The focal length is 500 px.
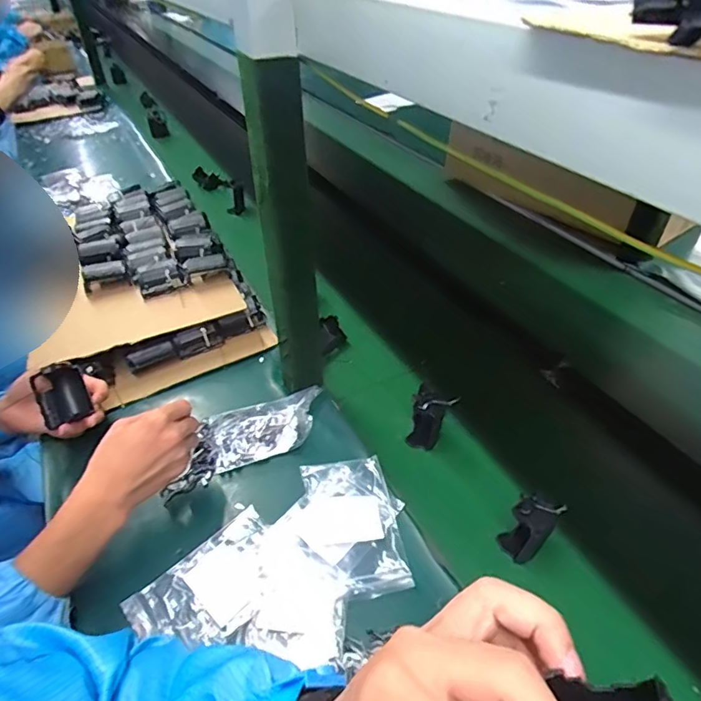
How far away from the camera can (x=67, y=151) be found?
157.6cm

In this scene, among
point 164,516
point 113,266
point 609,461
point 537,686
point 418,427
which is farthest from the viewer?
point 113,266

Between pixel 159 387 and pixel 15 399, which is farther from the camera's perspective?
pixel 159 387

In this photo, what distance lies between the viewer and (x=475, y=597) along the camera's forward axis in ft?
0.762

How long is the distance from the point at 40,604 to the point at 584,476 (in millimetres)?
672

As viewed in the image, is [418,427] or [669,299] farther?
[669,299]

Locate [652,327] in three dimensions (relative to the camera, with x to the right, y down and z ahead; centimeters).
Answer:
(59.5, -4.6, 98.6)

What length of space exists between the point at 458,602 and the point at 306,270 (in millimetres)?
396

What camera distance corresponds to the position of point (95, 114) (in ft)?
5.223

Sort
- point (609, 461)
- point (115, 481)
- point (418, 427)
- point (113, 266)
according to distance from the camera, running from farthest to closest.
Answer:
point (113, 266), point (609, 461), point (418, 427), point (115, 481)

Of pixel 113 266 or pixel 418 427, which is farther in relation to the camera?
pixel 113 266

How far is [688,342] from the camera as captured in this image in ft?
3.202

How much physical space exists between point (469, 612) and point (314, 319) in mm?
431

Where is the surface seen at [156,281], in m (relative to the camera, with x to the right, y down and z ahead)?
(-0.305, -0.109, 0.787)

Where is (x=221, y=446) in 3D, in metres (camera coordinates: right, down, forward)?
(-0.158, 0.118, 0.609)

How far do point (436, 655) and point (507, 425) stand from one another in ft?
1.860

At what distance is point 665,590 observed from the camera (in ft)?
2.119

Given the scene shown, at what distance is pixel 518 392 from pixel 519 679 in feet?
1.881

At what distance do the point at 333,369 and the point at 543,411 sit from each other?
0.314 meters

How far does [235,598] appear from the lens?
0.486 metres

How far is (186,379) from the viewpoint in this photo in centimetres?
72.2

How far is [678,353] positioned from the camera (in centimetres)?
99.0

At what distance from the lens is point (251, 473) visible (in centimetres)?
60.3
